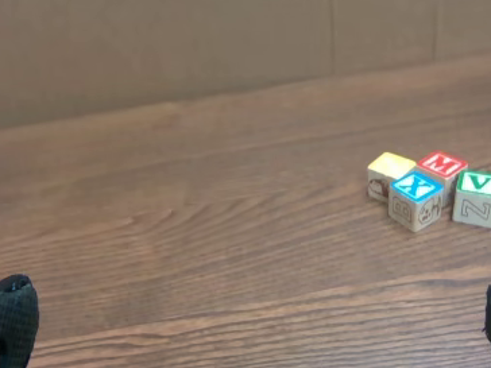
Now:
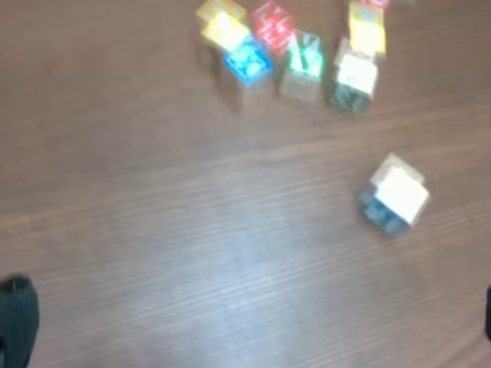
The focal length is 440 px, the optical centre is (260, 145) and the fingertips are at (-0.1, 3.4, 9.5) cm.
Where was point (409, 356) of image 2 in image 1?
out of view
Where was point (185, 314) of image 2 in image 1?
out of view
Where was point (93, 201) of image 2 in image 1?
[267, 313]
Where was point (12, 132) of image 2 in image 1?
[201, 254]
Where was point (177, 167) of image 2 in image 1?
[350, 286]
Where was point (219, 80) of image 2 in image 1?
[388, 209]
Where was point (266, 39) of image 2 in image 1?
[433, 168]
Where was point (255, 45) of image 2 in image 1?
[422, 173]
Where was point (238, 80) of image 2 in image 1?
[407, 201]
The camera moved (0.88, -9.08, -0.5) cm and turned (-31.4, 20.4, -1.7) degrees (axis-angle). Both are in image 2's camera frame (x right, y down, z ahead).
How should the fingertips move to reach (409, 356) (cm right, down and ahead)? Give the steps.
Match in image 1: out of view, so can't triangulate
Depth by eye ~ 27.7 cm
Right of the camera ~ 9.5 cm
Down from the camera ~ 13.5 cm
Offset = (right, down, depth) - fingertips = (9.5, 13.5, 27.7) - (-0.1, 3.4, 9.5) = (9.6, 10.1, 18.2) cm
Is that point where the fingertips would close? no
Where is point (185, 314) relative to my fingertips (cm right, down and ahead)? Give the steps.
Match in image 1: out of view, so can't triangulate
Depth by eye ~ 26.7 cm
Right of the camera ~ -4.6 cm
Down from the camera ~ 10.4 cm
Offset = (right, down, depth) - fingertips = (-4.6, 10.4, 26.7) - (-0.1, 3.4, 9.5) = (-4.5, 7.0, 17.2) cm
Is that point where the fingertips would close? no
